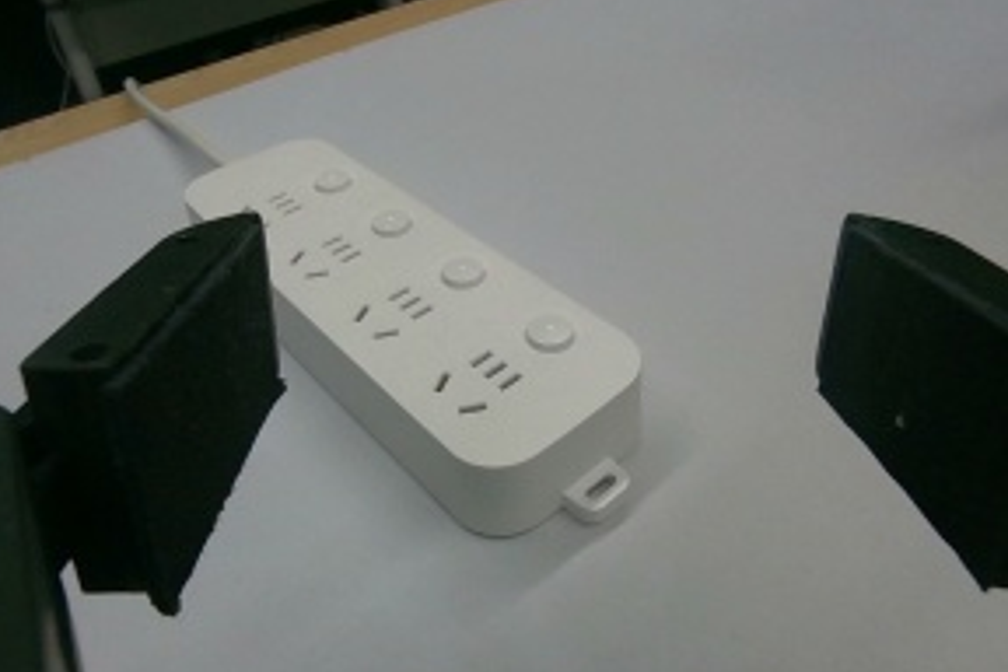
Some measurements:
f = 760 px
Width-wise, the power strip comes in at 7.2 cm.
